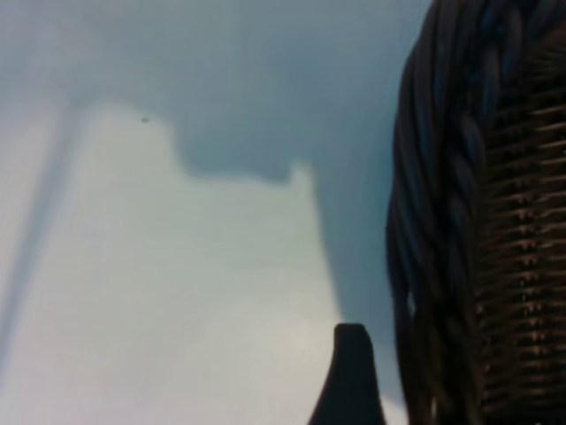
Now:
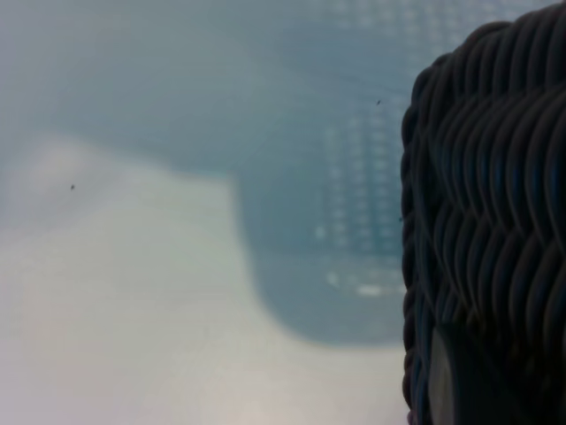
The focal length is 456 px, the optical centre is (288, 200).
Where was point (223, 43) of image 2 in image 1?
out of view
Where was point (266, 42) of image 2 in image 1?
out of view
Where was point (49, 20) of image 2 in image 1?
out of view
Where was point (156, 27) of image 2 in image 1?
out of view
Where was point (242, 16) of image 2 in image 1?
out of view
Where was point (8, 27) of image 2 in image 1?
out of view
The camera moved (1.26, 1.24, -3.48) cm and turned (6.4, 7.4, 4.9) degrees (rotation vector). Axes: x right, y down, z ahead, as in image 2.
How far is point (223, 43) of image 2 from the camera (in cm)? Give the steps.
Match in image 1: out of view, so can't triangulate
Depth ≈ 17.4 cm
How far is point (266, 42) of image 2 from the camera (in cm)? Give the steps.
Match in image 1: out of view, so can't triangulate
Depth ≈ 17.7 cm
